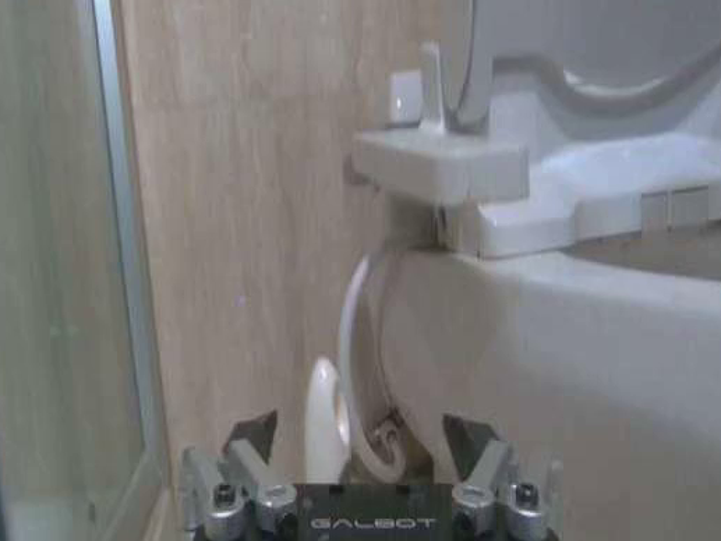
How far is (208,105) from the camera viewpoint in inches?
29.15

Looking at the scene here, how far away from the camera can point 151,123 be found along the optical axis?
0.724m

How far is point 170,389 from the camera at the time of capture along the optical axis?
2.407ft

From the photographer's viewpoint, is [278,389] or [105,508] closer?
[105,508]

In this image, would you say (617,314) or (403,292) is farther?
(403,292)

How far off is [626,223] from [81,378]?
624mm

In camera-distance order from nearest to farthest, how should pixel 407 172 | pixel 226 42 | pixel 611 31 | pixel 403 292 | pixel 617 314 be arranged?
pixel 617 314
pixel 407 172
pixel 611 31
pixel 403 292
pixel 226 42

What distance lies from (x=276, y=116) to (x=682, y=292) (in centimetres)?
63.3

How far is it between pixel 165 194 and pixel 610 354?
67.0 centimetres

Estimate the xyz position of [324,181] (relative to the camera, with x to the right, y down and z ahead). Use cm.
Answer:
(-6.4, -11.5, 78.5)

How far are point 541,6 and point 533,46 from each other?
0.027 metres

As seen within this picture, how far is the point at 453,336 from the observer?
1.447 feet

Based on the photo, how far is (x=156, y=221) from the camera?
2.401 ft

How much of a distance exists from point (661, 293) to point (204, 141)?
66.8cm

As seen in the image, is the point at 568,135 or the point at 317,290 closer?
the point at 568,135

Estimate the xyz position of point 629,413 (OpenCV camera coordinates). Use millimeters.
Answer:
(158, 63, 267)

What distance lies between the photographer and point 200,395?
0.749 m

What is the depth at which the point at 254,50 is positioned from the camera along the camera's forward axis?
0.750m

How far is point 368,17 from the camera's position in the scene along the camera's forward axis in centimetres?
78.3

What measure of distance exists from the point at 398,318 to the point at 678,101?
1.176 feet

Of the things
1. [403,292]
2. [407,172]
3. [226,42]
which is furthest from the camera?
[226,42]

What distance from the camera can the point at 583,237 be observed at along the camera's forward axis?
0.443 meters

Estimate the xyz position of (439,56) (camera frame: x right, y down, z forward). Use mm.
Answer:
(84, -171, 489)
